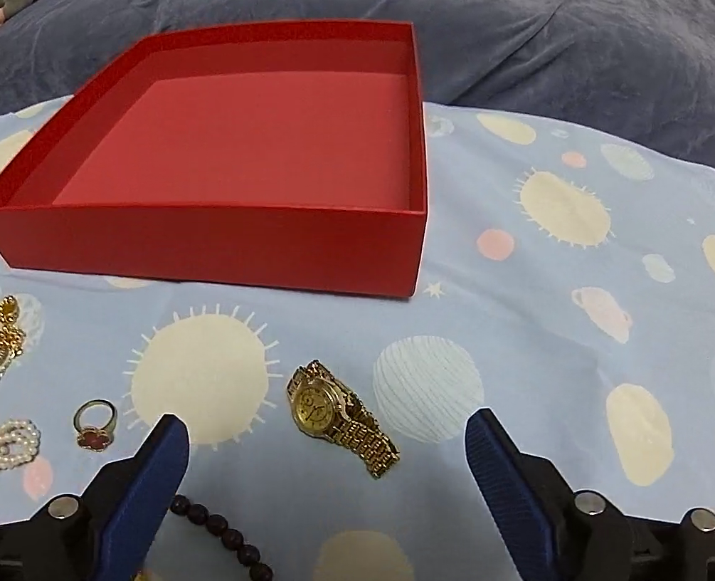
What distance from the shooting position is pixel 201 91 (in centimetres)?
32.1

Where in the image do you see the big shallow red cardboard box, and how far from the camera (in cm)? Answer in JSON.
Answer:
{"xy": [210, 170], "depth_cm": 25.4}

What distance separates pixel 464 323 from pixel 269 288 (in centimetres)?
9.0

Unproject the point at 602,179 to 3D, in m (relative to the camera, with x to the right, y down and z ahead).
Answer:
(0.173, -0.077, 0.267)

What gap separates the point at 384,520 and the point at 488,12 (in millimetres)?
732

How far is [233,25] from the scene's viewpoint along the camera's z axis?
30.8 cm

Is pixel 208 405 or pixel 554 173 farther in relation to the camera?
pixel 554 173

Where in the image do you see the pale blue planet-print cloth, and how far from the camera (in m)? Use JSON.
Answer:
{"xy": [644, 334], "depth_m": 0.188}

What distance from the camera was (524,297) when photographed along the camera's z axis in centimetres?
19.9

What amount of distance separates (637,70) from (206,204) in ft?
2.587

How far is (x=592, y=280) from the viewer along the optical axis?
20.8 centimetres

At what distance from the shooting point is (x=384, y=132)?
27.7 centimetres

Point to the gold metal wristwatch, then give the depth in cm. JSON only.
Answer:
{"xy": [341, 416], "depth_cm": 15.6}

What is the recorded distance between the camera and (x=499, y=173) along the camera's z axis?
0.858 ft

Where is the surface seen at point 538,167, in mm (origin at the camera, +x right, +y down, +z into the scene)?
(123, -82, 270)

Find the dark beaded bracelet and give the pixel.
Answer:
(231,576)

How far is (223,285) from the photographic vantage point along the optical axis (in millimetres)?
198

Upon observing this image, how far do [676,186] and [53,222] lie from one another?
412 millimetres

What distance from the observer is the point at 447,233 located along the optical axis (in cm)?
22.4

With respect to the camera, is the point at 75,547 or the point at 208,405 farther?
the point at 208,405
